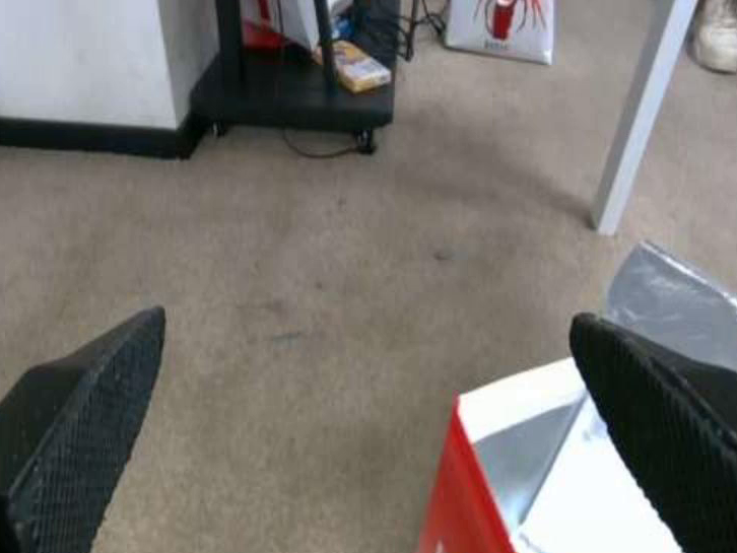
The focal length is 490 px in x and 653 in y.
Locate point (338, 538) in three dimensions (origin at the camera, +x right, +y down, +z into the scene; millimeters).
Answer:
(-31, 200, 492)

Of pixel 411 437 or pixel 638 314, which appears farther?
pixel 411 437

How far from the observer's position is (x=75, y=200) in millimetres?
872

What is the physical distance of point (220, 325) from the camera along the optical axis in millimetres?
693

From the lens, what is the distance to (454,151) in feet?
3.49

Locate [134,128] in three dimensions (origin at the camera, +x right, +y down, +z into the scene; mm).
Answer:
(-470, -223, 958)

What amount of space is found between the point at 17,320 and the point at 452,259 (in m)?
0.67

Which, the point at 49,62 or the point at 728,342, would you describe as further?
the point at 49,62

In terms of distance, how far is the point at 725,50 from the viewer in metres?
1.41

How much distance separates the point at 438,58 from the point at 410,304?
81.7 cm

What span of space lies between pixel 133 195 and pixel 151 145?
11.4 cm

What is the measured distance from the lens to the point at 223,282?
2.469 ft

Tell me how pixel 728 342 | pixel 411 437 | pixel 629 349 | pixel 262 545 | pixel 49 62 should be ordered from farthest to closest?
pixel 49 62 > pixel 411 437 > pixel 262 545 > pixel 728 342 > pixel 629 349

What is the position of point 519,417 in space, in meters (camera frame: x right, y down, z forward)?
(0.071, 0.050, 0.239)

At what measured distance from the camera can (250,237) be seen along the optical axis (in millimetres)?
830

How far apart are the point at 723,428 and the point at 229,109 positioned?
3.319 ft

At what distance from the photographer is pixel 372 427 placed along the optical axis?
596mm

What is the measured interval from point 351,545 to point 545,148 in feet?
2.70

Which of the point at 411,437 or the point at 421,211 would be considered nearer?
the point at 411,437

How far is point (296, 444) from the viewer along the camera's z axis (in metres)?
0.57

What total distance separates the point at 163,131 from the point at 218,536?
2.232 ft

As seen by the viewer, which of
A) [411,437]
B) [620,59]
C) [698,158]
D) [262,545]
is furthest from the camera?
[620,59]

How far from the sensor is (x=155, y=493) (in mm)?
512
